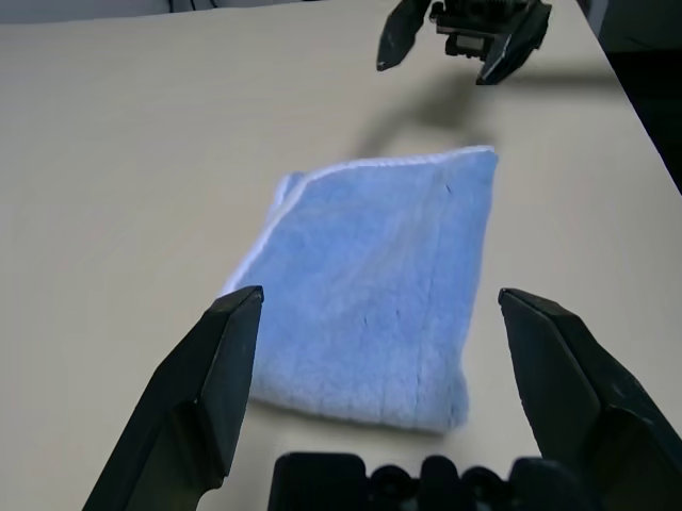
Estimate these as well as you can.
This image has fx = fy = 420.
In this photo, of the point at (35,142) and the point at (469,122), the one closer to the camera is the point at (469,122).
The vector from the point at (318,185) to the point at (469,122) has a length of 17 cm.
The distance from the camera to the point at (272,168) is 38 cm.
